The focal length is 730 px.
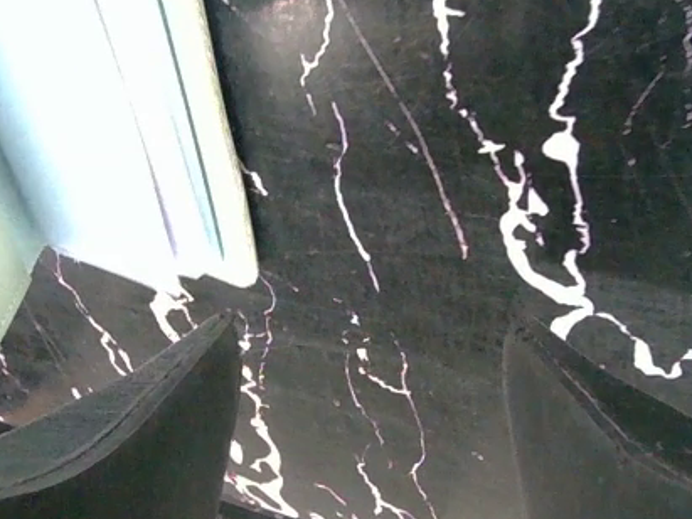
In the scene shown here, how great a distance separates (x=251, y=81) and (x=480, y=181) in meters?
0.059

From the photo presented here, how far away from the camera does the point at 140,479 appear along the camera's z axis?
0.298ft

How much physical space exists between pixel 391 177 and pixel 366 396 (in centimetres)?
8.4

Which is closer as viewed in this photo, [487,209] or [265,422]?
[487,209]

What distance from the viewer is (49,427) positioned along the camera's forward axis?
9.1 cm

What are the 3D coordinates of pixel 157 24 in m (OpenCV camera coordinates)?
(-0.042, -0.053, 0.163)

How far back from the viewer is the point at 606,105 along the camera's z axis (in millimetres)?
136

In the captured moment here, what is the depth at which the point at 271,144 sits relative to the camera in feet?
0.592

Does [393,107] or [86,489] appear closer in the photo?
[86,489]

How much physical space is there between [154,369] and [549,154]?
88mm

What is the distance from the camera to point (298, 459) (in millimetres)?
268

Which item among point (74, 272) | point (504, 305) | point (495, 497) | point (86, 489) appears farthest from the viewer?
point (74, 272)

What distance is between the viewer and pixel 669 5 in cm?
12.0

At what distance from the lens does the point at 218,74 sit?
174 millimetres

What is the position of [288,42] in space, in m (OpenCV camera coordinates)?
(-0.012, -0.048, 0.160)

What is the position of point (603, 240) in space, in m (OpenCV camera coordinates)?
(0.055, -0.004, 0.154)

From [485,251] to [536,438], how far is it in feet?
0.199

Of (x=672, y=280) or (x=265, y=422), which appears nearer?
(x=672, y=280)

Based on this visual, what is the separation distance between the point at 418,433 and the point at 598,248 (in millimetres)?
95

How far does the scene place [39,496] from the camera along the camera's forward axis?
6.5 cm

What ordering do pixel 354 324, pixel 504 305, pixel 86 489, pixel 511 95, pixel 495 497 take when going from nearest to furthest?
1. pixel 86 489
2. pixel 511 95
3. pixel 504 305
4. pixel 354 324
5. pixel 495 497

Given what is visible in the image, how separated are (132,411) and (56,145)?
12.3cm

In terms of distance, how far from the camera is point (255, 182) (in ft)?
0.627
